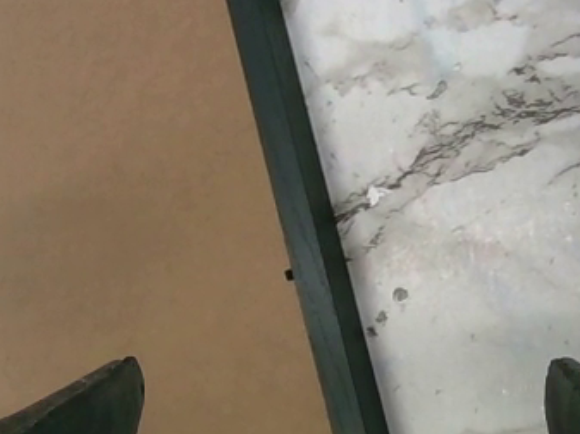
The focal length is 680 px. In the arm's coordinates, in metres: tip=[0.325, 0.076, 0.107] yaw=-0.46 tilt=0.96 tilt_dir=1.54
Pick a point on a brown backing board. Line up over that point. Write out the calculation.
Brown backing board: at (45, 197)
Going straight down, the gripper lands at: (496, 336)
Error right in the picture ≈ -0.225 m
Error up in the picture ≈ 0.062 m
Picture right, in the arm's axes = (cos(yaw), sin(yaw)) = (cos(-0.46), sin(-0.46)) = (0.896, -0.444)
Picture up, in the arm's axes = (-sin(yaw), cos(yaw)) = (0.444, 0.896)
Move = error right * picture right + error up * picture up = -0.225 * (0.896, -0.444) + 0.062 * (0.444, 0.896) = (-0.174, 0.155) m
Target = tip + move = (0.325, 0.076) + (-0.174, 0.155) = (0.151, 0.231) m
Distance to move = sqrt((-0.174)^2 + 0.155^2) = 0.233 m
Lined up before moving (within 0.02 m)? 0.233 >= 0.02, so no
